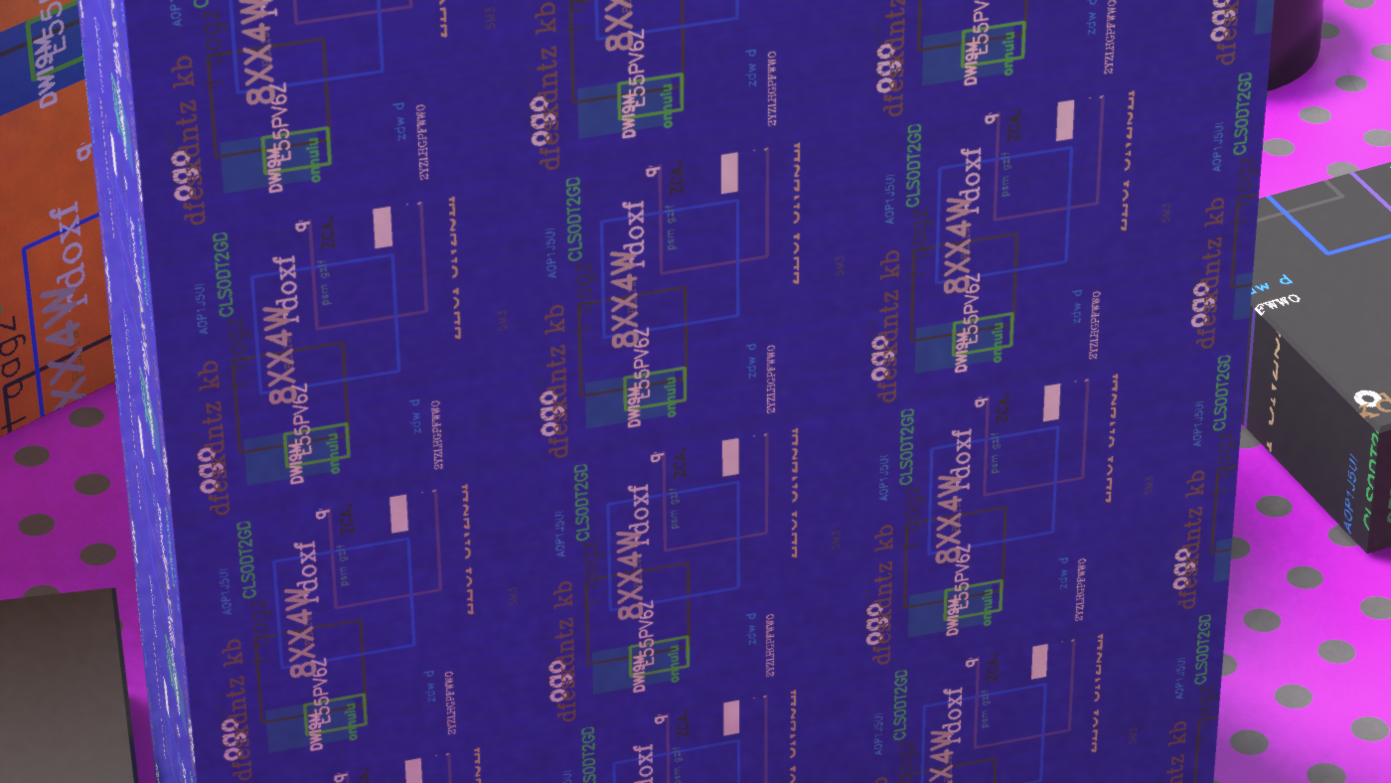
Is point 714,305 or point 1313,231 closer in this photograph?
point 714,305

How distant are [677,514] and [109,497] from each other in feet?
0.63

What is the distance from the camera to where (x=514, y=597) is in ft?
2.29

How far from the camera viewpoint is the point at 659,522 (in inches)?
27.43

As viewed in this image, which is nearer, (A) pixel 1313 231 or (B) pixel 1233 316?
(B) pixel 1233 316

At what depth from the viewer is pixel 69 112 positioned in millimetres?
846

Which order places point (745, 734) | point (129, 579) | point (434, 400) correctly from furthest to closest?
1. point (129, 579)
2. point (745, 734)
3. point (434, 400)

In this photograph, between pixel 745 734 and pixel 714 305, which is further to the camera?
pixel 745 734

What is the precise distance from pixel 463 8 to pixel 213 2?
0.04m

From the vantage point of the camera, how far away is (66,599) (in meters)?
0.79

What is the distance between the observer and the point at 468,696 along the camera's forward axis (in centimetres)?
70.6

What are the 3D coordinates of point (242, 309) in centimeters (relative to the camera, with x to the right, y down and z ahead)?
(-6.5, -1.2, 65.4)

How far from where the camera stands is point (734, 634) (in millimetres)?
714

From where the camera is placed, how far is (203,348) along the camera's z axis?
2.152ft

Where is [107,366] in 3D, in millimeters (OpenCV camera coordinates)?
(-113, -5, 882)

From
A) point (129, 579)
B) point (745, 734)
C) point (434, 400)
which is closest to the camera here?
point (434, 400)

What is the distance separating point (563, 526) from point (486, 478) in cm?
1.6

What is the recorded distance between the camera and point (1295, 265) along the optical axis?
0.86m

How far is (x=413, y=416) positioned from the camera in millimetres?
673

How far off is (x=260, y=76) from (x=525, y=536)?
0.309ft

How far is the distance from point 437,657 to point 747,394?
0.06m

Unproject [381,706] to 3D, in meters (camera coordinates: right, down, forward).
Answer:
(-0.048, 0.048, 0.703)
